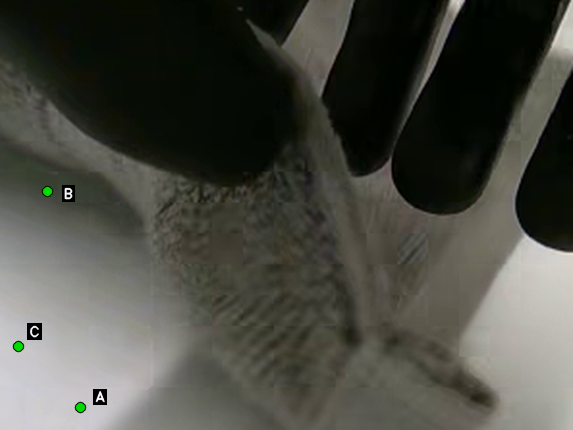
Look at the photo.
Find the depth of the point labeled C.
approximately 17.7 cm
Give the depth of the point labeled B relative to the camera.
approximately 21.3 cm
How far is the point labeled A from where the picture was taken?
approximately 16.8 cm
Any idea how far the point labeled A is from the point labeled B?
approximately 6.9 cm
